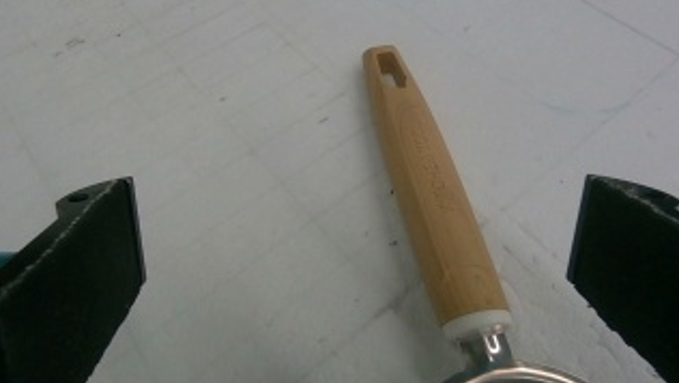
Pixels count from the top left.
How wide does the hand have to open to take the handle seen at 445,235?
0.021 m.
